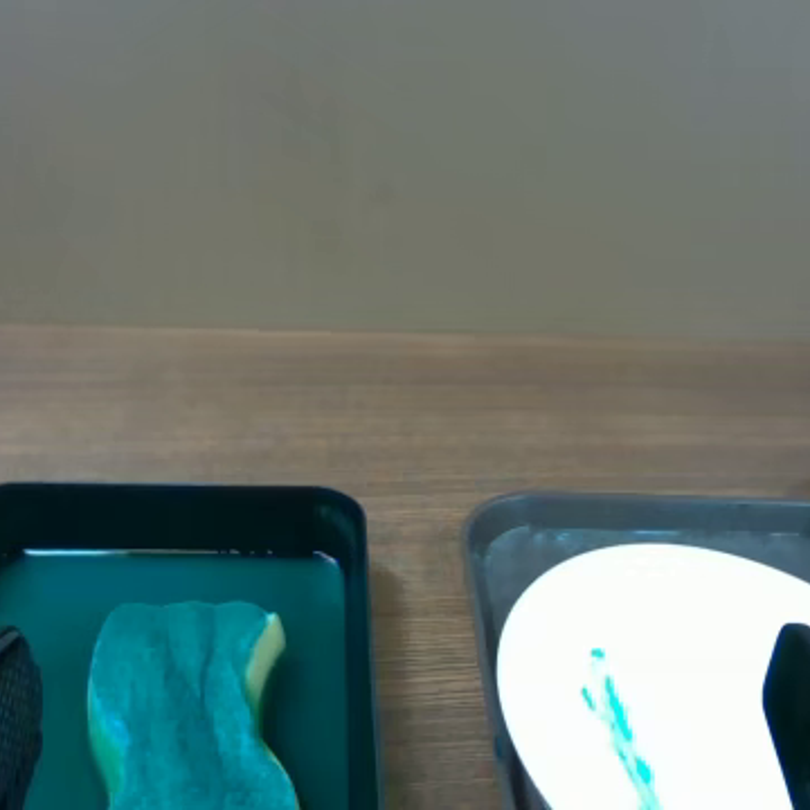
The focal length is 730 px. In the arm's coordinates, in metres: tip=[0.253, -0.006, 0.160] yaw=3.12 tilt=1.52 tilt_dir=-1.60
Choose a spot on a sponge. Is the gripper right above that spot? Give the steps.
Sponge: pixel (185, 653)
Spot straight below the gripper: below the picture
Offset right in the picture ~ -0.070 m
Offset up in the picture ~ 0.124 m
Picture right, in the arm's axes = (cos(yaw), sin(yaw)) = (cos(3.12), sin(3.12)) = (-1.000, 0.022)
Picture up, in the arm's axes = (-sin(yaw), cos(yaw)) = (-0.022, -1.000)
Move = offset right * picture right + offset up * picture up = -0.070 * (-1.000, 0.022) + 0.124 * (-0.022, -1.000) = (0.067, -0.126) m
Goal = tip + move = (0.253, -0.006) + (0.067, -0.126) = (0.320, -0.132) m
Distance to move = sqrt(0.067**2 + (-0.126)**2) = 0.143 m
Lined up (within 0.02 m)? 0.143 >= 0.02, so no
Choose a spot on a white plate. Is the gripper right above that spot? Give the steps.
White plate: pixel (680, 608)
Spot straight below the gripper: below the picture
Offset right in the picture ~ 0.141 m
Offset up in the picture ~ 0.185 m
Picture right, in the arm's axes = (cos(yaw), sin(yaw)) = (cos(3.12), sin(3.12)) = (-1.000, 0.022)
Picture up, in the arm's axes = (-sin(yaw), cos(yaw)) = (-0.022, -1.000)
Move = offset right * picture right + offset up * picture up = 0.141 * (-1.000, 0.022) + 0.185 * (-0.022, -1.000) = (-0.145, -0.182) m
Goal = tip + move = (0.253, -0.006) + (-0.145, -0.182) = (0.108, -0.188) m
Distance to move = sqrt((-0.145)**2 + (-0.182)**2) = 0.233 m
Lined up (within 0.02 m)? 0.233 >= 0.02, so no
